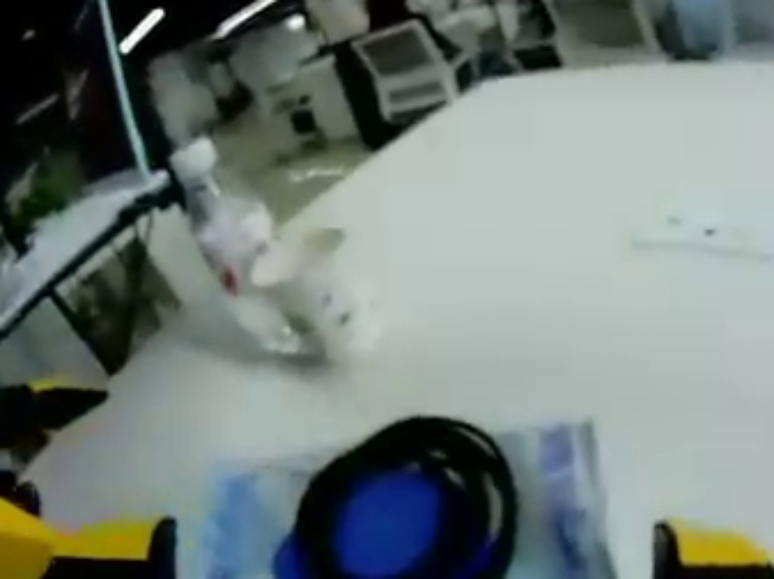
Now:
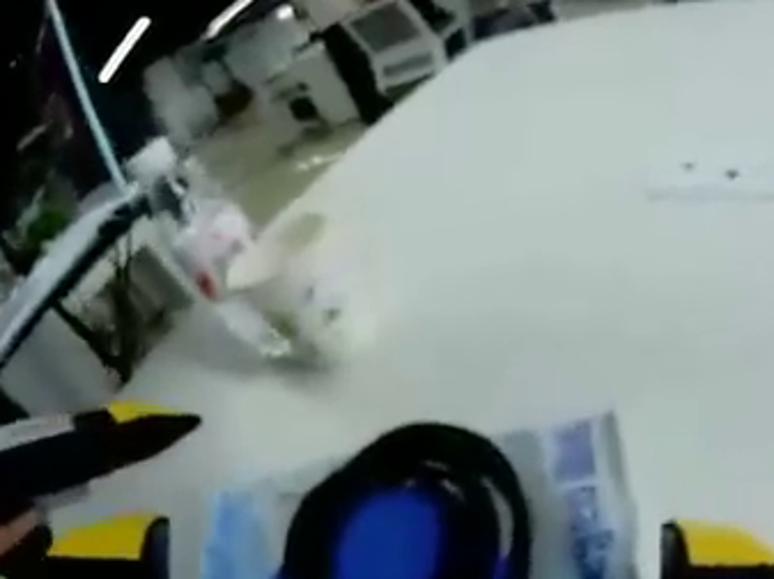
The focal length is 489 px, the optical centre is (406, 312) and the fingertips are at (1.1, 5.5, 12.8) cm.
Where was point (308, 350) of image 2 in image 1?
[319, 348]
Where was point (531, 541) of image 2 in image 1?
[518, 519]
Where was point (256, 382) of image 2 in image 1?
[265, 374]
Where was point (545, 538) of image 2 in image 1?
[530, 517]
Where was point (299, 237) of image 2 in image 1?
[322, 248]
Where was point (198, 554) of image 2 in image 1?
[207, 524]
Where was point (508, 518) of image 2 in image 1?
[498, 500]
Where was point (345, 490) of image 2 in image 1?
[350, 471]
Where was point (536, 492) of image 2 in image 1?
[523, 480]
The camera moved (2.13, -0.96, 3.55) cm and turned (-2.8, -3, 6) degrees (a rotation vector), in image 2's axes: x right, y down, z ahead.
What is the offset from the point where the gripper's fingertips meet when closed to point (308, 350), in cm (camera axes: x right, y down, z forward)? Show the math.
Same point in image 1: (319, 348)
Lens distortion: small
Corrected for the turn = (319, 348) rotated by (2.8, 3, -6) degrees = (348, 331)
Parallax in x = 348 − 308 = 40 px
Pixels from centre = 348 − 406 = -58 px
Depth = (focal length × move right − pixels from centre × move ahead) ÷ parallax = (489 × 2.13 − (-58) × 3.55) ÷ 40 = (1041.57 − (-205.9)) ÷ 40 = 1247.47 ÷ 40 = 31.2 cm
Right of the camera = (x − centre x) × depth ÷ focal length = (308 − 406) × 31.2 ÷ 489 = -6.3 cm
Down from the camera = (y − centre y) × depth ÷ focal length = (350 − 312) × 31.2 ÷ 489 = 2.4 cm
Offset = (right, down, depth) − fingertips = (-6.3, 2.4, 31.2) − (1.1, 5.5, 12.8) = (-7.4, -3.1, 18.4) cm
Would the fingertips close on that exact spot? no
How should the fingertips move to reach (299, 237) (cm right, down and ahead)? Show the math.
Same point in image 1: (322, 248)
Lens distortion: small
Corrected for the turn = (322, 248) rotated by (2.8, 3, -6) degrees = (340, 232)
Parallax in x = 340 − 299 = 41 px
Pixels from centre = 340 − 406 = -66 px
Depth = (focal length × move right − pixels from centre × move ahead) ÷ parallax = (489 × 2.13 − (-66) × 3.55) ÷ 41 = (1041.57 − (-234.3)) ÷ 41 = 1275.87 ÷ 41 = 31.1 cm
Right of the camera = (x − centre x) × depth ÷ focal length = (299 − 406) × 31.1 ÷ 489 = -6.8 cm
Down from the camera = (y − centre y) × depth ÷ focal length = (237 − 312) × 31.1 ÷ 489 = -4.8 cm
Offset = (right, down, depth) − fingertips = (-6.8, -4.8, 31.1) − (1.1, 5.5, 12.8) = (-7.9, -10.3, 18.3) cm
Would the fingertips close on that exact spot? no
